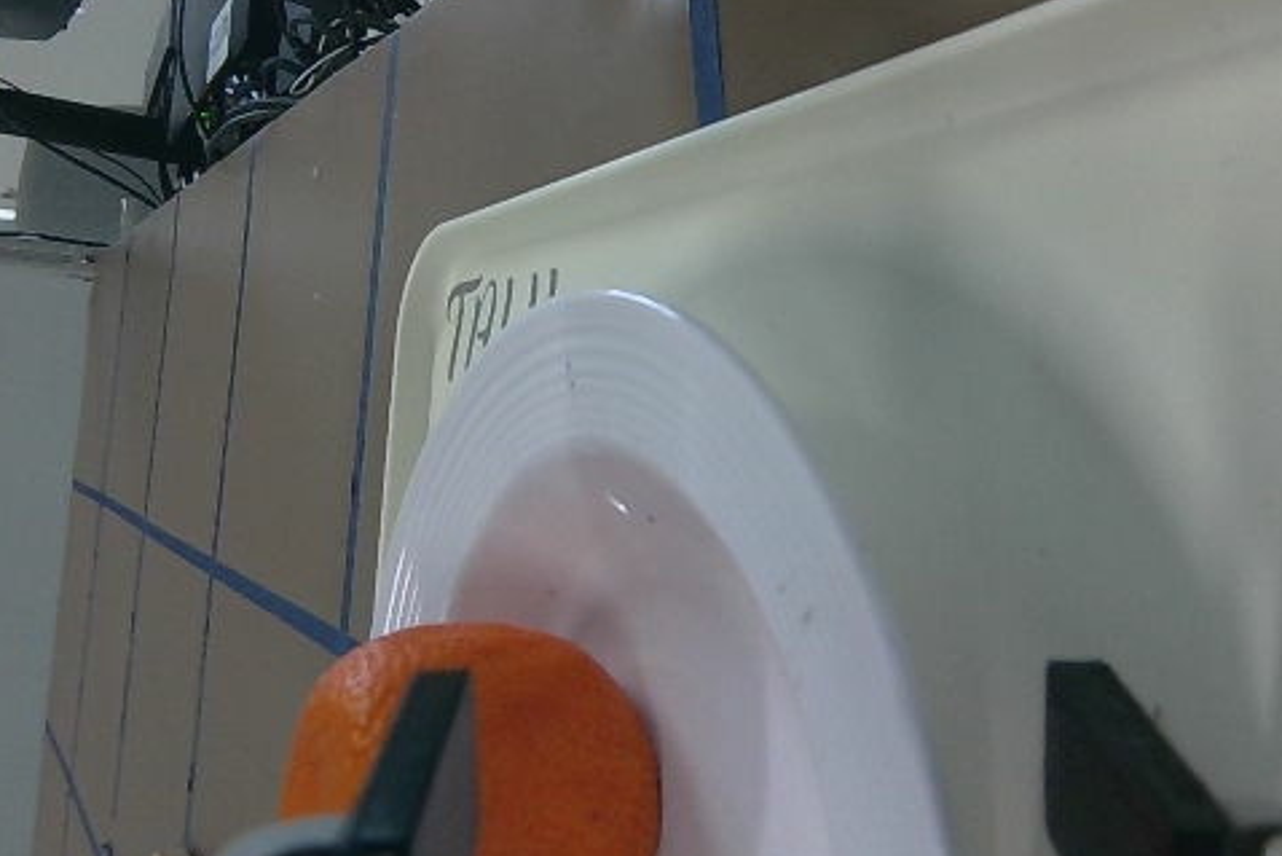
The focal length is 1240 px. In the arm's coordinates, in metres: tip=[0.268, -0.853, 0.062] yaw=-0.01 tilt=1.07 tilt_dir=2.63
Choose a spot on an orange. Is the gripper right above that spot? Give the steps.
Orange: pixel (569, 806)
Where the gripper would land: (841, 723)
Error right in the picture ≈ -0.096 m
Error up in the picture ≈ -0.016 m
Picture right, in the arm's axes = (cos(yaw), sin(yaw)) = (cos(-0.01), sin(-0.01)) = (1.000, -0.010)
Picture up, in the arm's axes = (-sin(yaw), cos(yaw)) = (0.010, 1.000)
Move = error right × picture right + error up × picture up = -0.096 × (1.000, -0.010) + (-0.016) × (0.010, 1.000) = (-0.096, -0.015) m
Goal = tip + move = (0.268, -0.853) + (-0.096, -0.015) = (0.172, -0.868) m
Length of the move = √((-0.096)² + (-0.015)²) = 0.097 m
Lined up (within 0.02 m)? 0.097 ≥ 0.02, so no
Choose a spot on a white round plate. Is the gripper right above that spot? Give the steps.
White round plate: pixel (618, 497)
Where the gripper would land: (841, 723)
Error right in the picture ≈ -0.082 m
Error up in the picture ≈ 0.043 m
Picture right, in the arm's axes = (cos(yaw), sin(yaw)) = (cos(-0.01), sin(-0.01)) = (1.000, -0.010)
Picture up, in the arm's axes = (-sin(yaw), cos(yaw)) = (0.010, 1.000)
Move = error right × picture right + error up × picture up = -0.082 × (1.000, -0.010) + 0.043 × (0.010, 1.000) = (-0.082, 0.044) m
Goal = tip + move = (0.268, -0.853) + (-0.082, 0.044) = (0.186, -0.809) m
Length of the move = √((-0.082)² + 0.044²) = 0.093 m
Lined up (within 0.02 m)? 0.093 ≥ 0.02, so no
